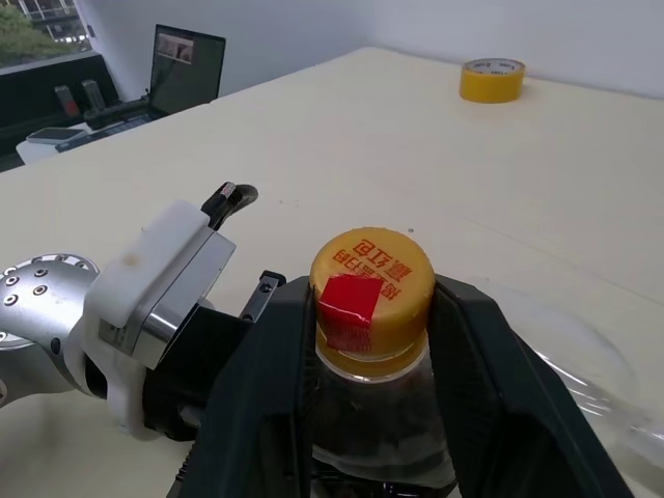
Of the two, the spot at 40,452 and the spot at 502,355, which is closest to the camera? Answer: spot at 502,355
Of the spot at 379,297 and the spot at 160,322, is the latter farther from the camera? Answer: yes
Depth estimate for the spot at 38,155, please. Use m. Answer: 0.913
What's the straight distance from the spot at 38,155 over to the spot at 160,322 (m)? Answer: 1.016
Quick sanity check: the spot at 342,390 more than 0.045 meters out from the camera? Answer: yes
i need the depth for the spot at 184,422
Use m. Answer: 0.167
